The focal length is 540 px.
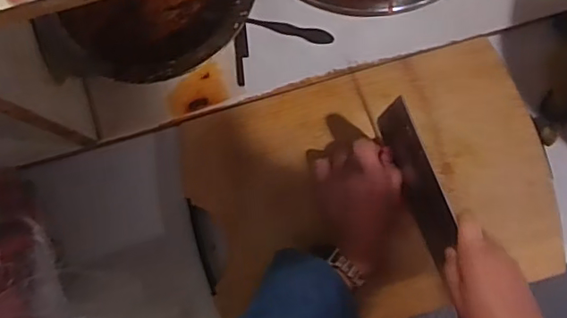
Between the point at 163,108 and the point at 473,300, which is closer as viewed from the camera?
the point at 473,300

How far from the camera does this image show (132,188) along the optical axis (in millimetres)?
618

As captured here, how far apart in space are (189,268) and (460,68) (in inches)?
15.03

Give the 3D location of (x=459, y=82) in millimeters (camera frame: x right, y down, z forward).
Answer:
(199, -87, 612)

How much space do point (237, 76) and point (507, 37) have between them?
12.86 inches

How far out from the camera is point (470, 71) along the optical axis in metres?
0.612

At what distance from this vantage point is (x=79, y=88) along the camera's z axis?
0.600 m

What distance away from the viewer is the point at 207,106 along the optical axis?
614mm

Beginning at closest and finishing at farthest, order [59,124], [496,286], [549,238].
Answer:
[496,286] < [59,124] < [549,238]

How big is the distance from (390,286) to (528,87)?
283 mm

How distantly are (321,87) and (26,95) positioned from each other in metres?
0.303

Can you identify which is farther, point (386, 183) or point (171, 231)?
point (171, 231)

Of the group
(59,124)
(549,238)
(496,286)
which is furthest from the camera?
(549,238)

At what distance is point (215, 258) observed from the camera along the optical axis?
60.6 centimetres

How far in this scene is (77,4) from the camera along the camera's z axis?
30.2 cm

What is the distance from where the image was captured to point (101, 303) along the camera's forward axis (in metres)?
0.548

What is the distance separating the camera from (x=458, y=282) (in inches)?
18.64

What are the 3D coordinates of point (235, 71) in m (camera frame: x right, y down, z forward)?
(-0.054, -0.099, 0.616)

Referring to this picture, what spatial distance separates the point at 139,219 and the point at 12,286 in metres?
0.141

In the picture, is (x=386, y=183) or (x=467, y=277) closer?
(x=467, y=277)

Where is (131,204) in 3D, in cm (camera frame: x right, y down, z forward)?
(-16.9, 5.0, 61.2)

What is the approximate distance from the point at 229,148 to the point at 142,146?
0.102 m

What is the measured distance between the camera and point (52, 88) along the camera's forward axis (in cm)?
53.0
